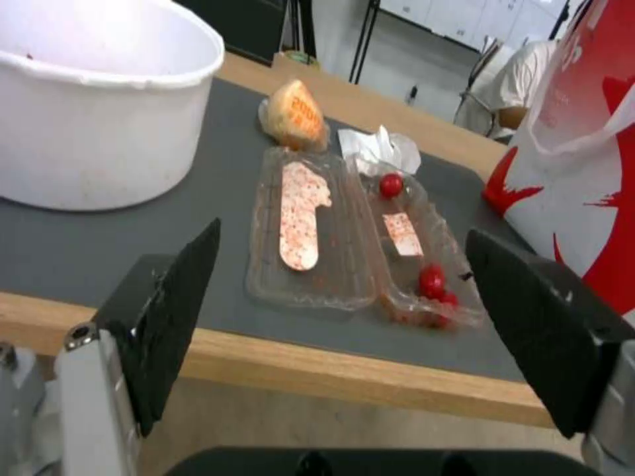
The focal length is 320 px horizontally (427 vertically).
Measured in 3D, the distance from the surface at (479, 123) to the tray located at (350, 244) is 2.252 meters.
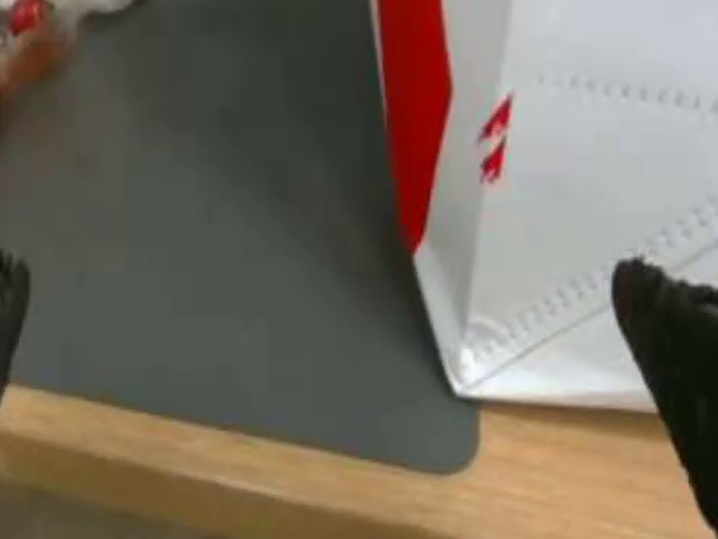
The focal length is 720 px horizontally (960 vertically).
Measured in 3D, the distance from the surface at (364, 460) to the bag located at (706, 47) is 0.146 meters.
